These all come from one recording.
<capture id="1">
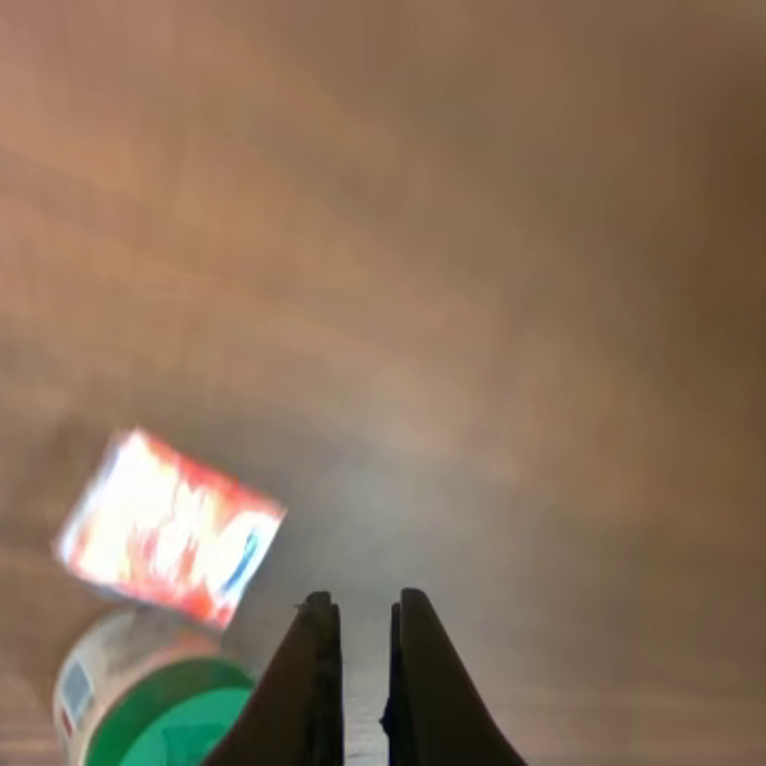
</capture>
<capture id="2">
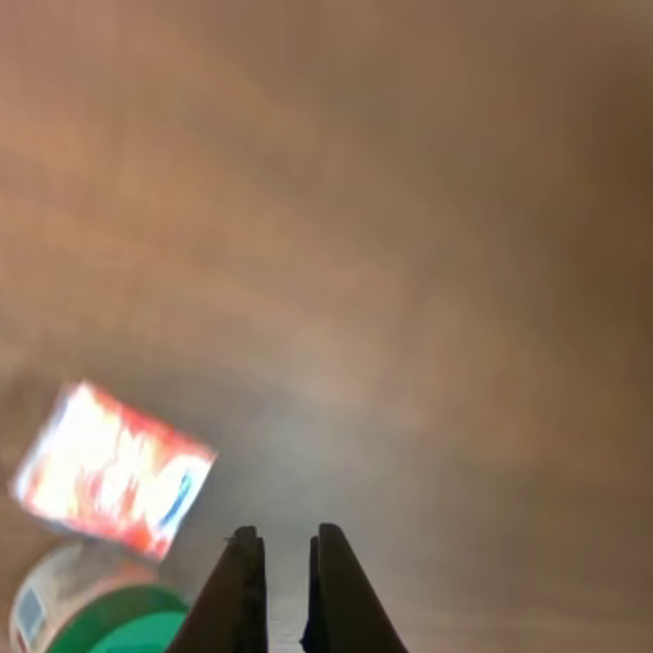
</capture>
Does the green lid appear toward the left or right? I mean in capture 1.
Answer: left
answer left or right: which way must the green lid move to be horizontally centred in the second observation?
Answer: right
